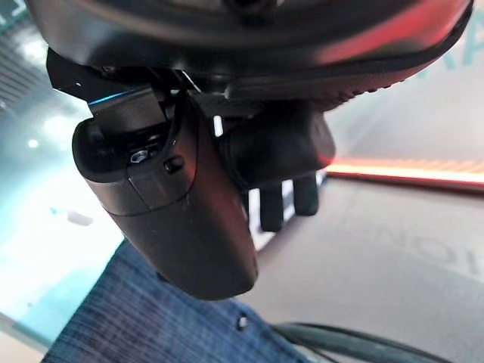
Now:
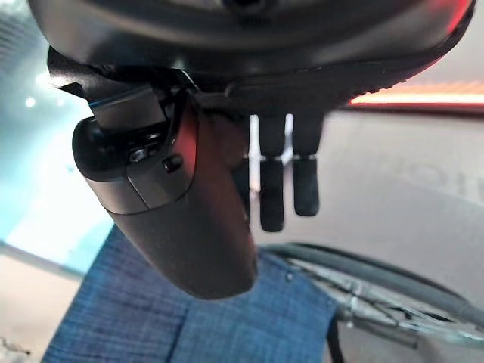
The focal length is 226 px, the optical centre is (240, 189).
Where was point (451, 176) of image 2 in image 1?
[458, 253]
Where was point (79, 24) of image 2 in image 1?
on the gripper
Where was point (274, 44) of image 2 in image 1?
on the gripper
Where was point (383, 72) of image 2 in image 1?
on the gripper
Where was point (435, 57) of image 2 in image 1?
on the gripper
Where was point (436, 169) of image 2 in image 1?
[441, 245]
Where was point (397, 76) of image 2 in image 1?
on the gripper
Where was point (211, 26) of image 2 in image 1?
on the gripper
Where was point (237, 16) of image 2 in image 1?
on the gripper
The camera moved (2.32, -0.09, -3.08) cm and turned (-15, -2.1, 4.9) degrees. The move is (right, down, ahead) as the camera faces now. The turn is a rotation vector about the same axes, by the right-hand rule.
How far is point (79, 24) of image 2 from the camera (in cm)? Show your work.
Same point in image 1: it moves with the camera, so can't triangulate
Estimated depth ≈ 4.1 cm
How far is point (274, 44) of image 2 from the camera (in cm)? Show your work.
Same point in image 1: it moves with the camera, so can't triangulate
Estimated depth ≈ 4.5 cm
